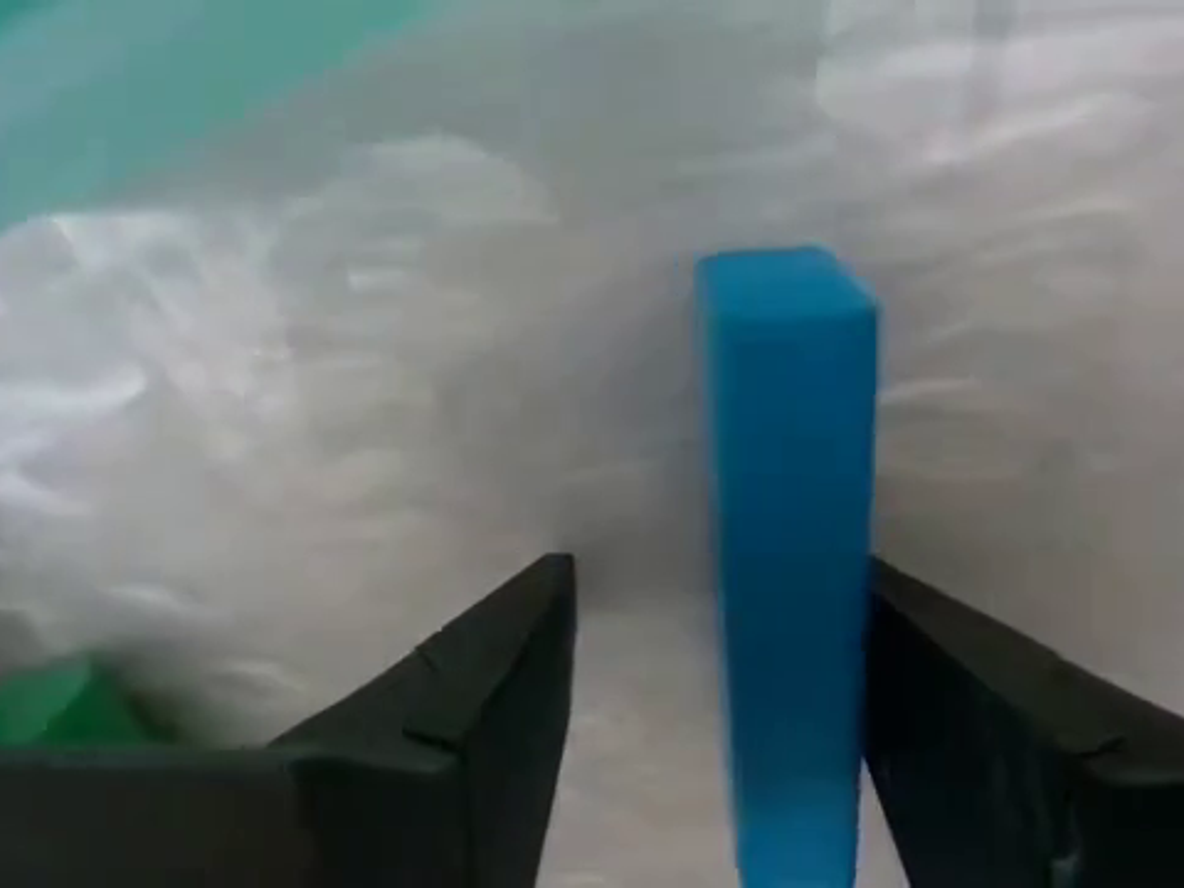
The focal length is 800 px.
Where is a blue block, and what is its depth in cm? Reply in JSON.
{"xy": [788, 309], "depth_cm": 6.9}
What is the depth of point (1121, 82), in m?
0.07
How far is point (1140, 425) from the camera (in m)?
0.09
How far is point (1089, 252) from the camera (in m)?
0.08
